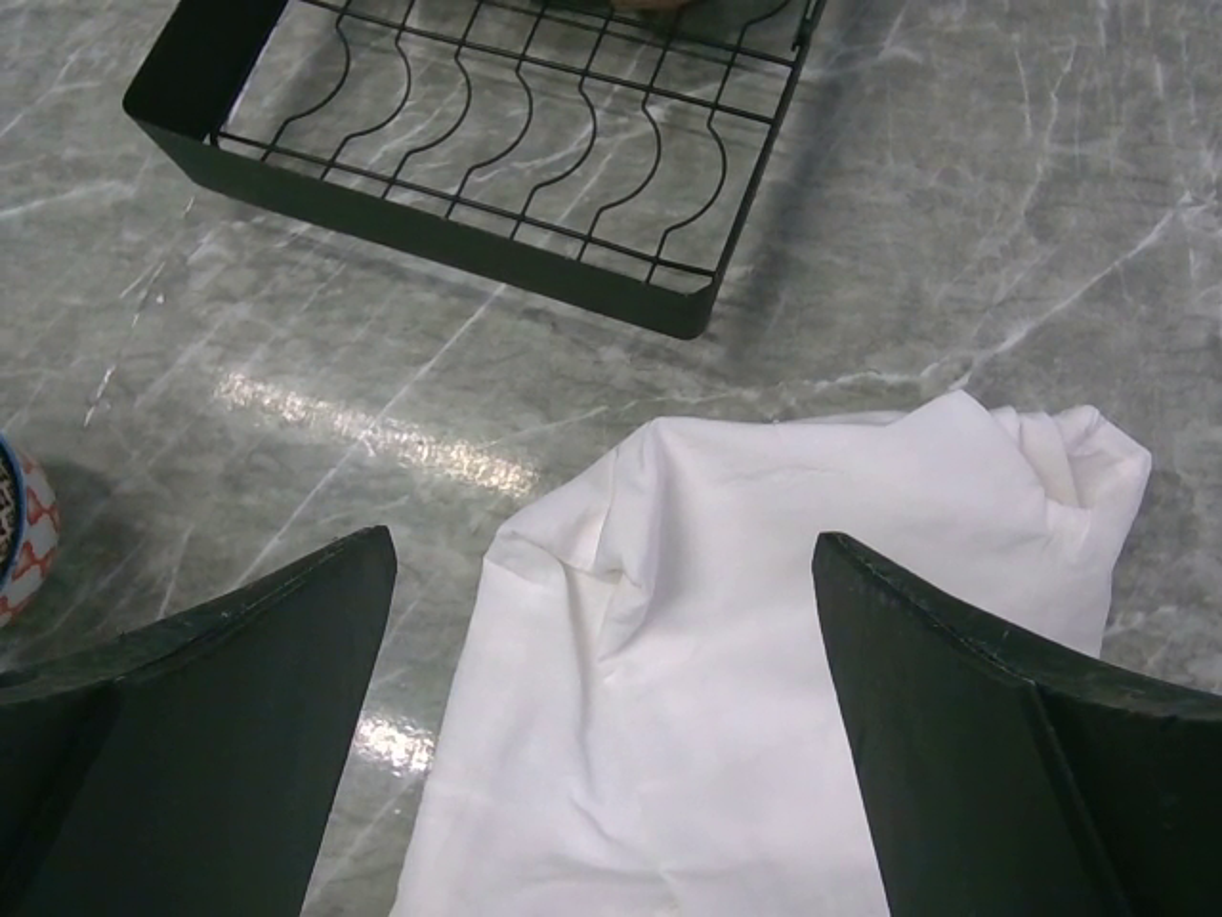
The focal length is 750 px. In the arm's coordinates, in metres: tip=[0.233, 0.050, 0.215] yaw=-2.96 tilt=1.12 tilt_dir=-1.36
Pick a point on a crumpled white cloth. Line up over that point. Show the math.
Crumpled white cloth: pixel (766, 574)
Spot straight below the gripper: (640, 596)
Gap right in the image ≈ 0.055 m
Gap up in the image ≈ 0.012 m
Image right, in the arm's axes = (cos(yaw), sin(yaw)) = (cos(-2.96), sin(-2.96)) = (-0.984, -0.181)
Image up, in the arm's axes = (-sin(yaw), cos(yaw)) = (0.181, -0.984)
Move = gap right * image right + gap up * image up = 0.055 * (-0.984, -0.181) + 0.012 * (0.181, -0.984) = (-0.052, -0.022) m
Target = tip + move = (0.233, 0.050) + (-0.052, -0.022) = (0.181, 0.028) m
Distance to move = sqrt((-0.052)^2 + (-0.022)^2) = 0.056 m
Lined up before the move (within 0.02 m)? 0.056 >= 0.02, so no
